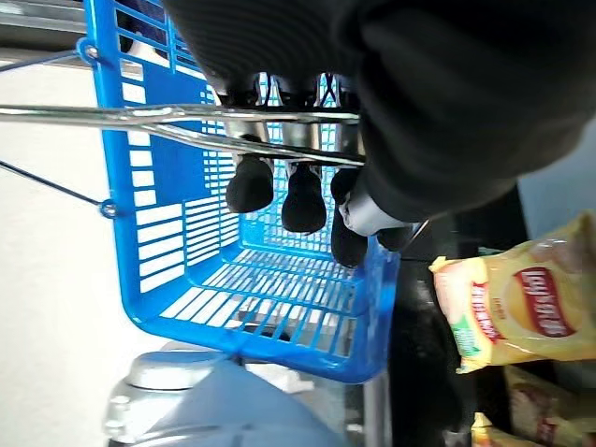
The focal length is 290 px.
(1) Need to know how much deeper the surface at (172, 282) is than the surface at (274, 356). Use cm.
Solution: Depth difference is 8.6 cm.
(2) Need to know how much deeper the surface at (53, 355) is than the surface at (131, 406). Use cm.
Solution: Depth difference is 50.6 cm.
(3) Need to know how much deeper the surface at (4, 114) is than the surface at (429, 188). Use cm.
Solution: Depth difference is 6.9 cm.
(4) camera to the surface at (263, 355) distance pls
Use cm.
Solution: Maybe 22.9 cm.
